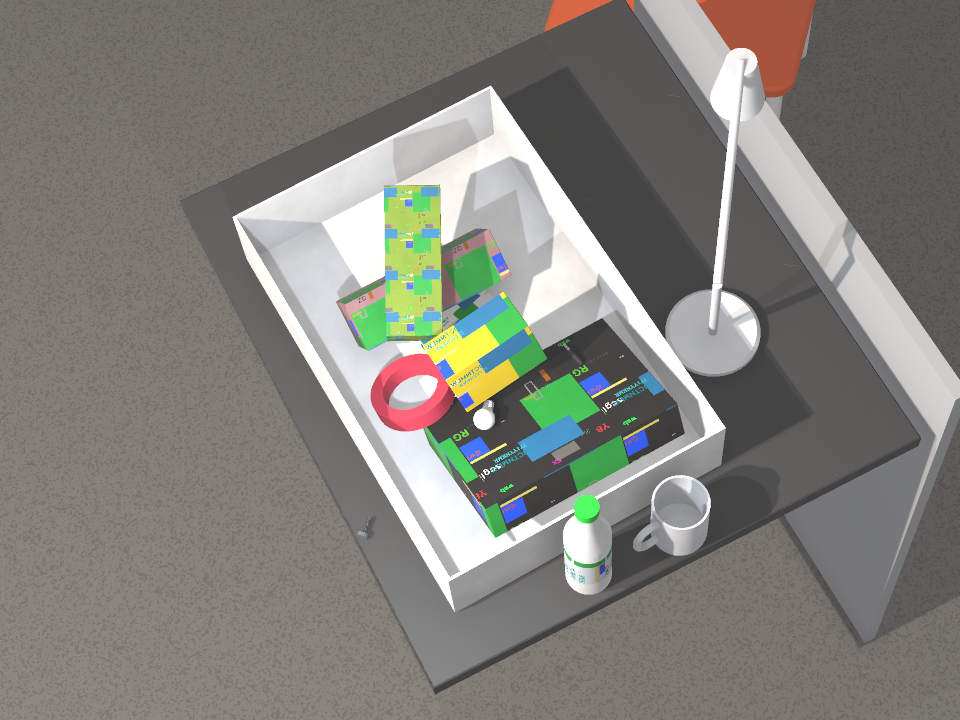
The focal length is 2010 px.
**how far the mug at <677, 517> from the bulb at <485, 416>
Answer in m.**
~0.28 meters

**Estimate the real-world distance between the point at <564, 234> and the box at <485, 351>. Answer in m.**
~0.33 meters

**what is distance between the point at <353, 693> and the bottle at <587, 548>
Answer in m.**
~1.13 meters

